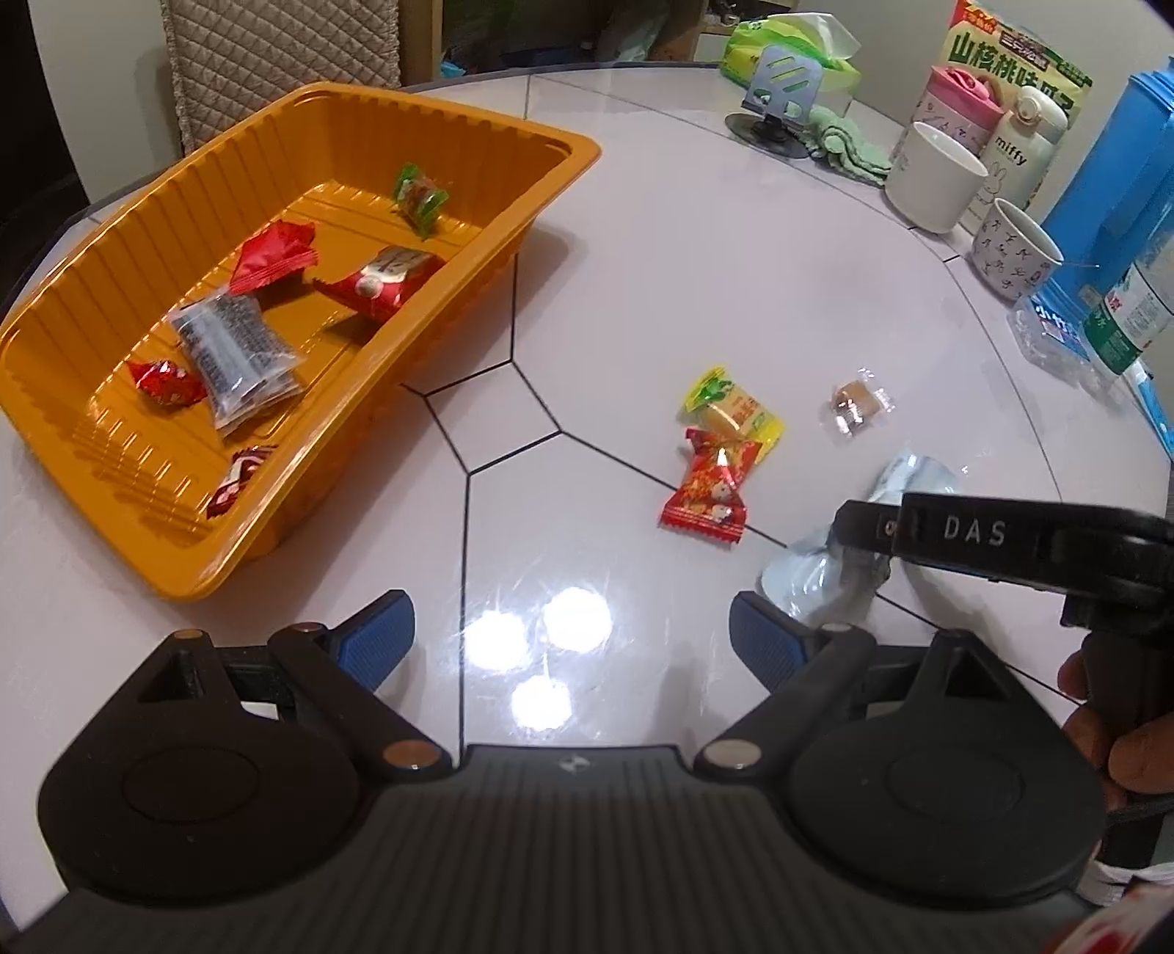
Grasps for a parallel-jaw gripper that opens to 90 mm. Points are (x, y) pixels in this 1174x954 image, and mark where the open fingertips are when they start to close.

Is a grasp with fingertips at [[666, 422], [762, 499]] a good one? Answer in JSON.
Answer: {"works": true}

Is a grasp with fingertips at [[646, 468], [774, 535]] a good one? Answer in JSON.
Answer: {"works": false, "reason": "blocked"}

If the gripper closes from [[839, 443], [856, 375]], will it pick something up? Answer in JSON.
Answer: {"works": true}

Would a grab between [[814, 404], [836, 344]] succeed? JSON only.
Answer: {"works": false, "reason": "slips"}

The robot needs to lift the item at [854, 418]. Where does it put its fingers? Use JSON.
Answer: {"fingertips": [[805, 396], [892, 420]]}

